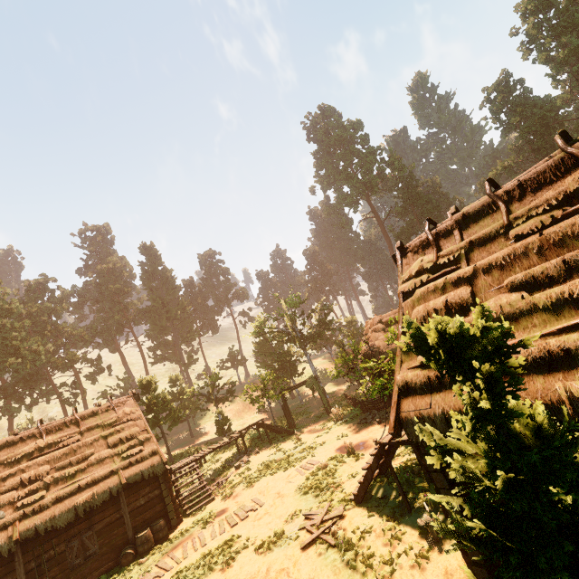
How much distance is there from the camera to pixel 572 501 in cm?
388

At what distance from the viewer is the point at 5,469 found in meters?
14.8

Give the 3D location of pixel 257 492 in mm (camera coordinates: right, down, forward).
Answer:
(-1694, 10715, 15273)

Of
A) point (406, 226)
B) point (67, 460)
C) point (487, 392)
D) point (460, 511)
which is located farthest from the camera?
point (406, 226)

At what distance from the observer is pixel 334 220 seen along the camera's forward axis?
74938mm

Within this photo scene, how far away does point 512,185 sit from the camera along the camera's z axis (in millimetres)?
7734

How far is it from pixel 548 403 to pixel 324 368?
49.5 m

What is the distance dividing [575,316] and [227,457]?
2455 cm

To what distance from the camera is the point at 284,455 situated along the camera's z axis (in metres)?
19.7

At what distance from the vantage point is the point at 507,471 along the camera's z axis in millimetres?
3074

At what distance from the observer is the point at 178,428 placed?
43.8m

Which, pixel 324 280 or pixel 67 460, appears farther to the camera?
pixel 324 280

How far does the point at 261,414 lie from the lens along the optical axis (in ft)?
131

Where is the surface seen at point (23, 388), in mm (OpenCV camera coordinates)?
(-35806, 13313, 38906)

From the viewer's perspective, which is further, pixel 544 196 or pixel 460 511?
pixel 544 196

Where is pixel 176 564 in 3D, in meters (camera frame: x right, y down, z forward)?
(-4.62, 11.31, 11.88)

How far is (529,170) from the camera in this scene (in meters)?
7.67

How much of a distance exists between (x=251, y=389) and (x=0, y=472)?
1597 cm

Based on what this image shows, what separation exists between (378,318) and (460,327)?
2187 centimetres

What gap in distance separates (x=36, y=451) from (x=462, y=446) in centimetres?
2125

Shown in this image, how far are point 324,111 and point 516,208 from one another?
2684 inches

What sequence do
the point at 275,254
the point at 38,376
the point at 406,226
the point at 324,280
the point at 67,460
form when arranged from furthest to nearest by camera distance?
the point at 275,254
the point at 324,280
the point at 406,226
the point at 38,376
the point at 67,460

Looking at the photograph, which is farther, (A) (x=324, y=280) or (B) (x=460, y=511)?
(A) (x=324, y=280)
